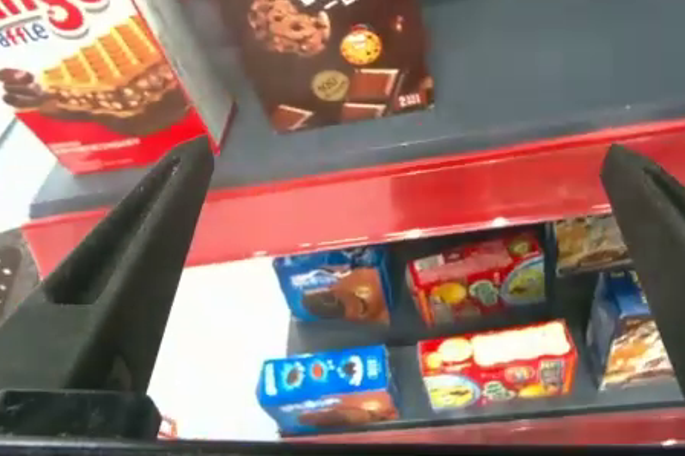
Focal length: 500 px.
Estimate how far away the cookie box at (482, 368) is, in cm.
44.5
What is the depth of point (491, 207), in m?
0.234
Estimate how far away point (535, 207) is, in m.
0.233
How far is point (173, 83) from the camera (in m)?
0.229
